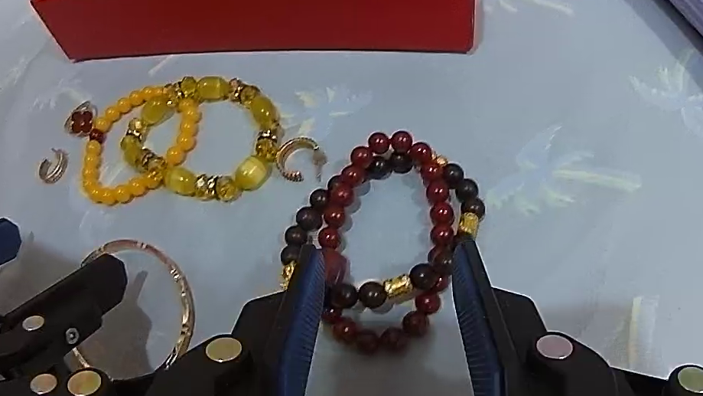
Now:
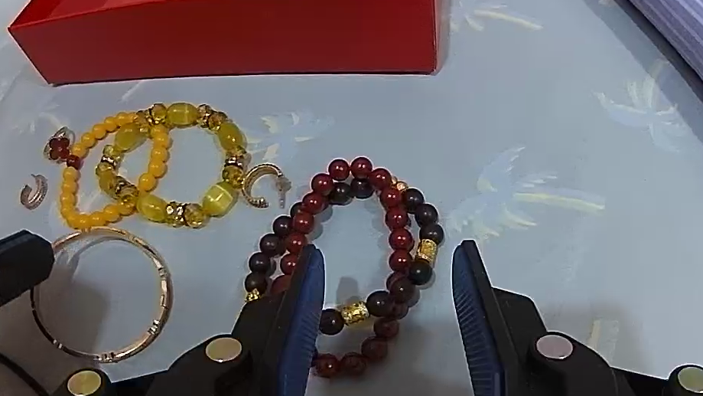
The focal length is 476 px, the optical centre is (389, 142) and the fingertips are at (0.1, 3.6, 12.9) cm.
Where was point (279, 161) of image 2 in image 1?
[315, 135]
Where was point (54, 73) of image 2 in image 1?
[77, 48]
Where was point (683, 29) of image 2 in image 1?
out of view
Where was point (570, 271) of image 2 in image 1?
[605, 250]
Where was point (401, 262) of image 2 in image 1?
[443, 235]
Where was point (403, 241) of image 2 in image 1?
[445, 215]
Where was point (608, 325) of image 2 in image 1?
[647, 303]
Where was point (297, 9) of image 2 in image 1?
out of view
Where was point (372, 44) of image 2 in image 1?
[410, 21]
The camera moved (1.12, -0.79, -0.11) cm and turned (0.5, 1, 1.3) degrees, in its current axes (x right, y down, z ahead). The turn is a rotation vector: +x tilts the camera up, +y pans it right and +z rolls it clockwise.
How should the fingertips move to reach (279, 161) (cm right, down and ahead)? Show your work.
Match in image 1: (315, 135)
Lens distortion: small
Without the rotation = (315, 135) rotated by (-0.5, -1, -1.3) degrees = (306, 141)
Disparity in x = 306 - 279 = 27 px
Pixels from centre = 306 - 389 = -83 px
Depth = (focal length * move right - pixels from centre * move ahead) / disparity = (476 * 1.12 - (-83) * (-0.11)) / 27 = (533.12 - 9.13) / 27 = 523.99 / 27 = 19.4 cm
Right of the camera = (x - centre x) * depth / focal length = (279 - 389) * 19.4 / 476 = -4.5 cm
Down from the camera = (y - centre y) * depth / focal length = (161 - 142) * 19.4 / 476 = 0.8 cm
Offset = (right, down, depth) - fingertips = (-4.5, 0.8, 19.4) - (0.1, 3.6, 12.9) = (-4.6, -2.8, 6.5) cm
Would closing now pinch that exact spot? no
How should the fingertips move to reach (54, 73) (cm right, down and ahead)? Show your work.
Match in image 1: (77, 48)
Lens distortion: too large to triangulate
Depth by eye ~ 23.3 cm
Right of the camera ~ -20.2 cm
Down from the camera ~ -4.2 cm
Offset = (right, down, depth) - fingertips = (-20.2, -4.2, 23.3) - (0.1, 3.6, 12.9) = (-20.3, -7.8, 10.4) cm
Would closing now pinch that exact spot? no
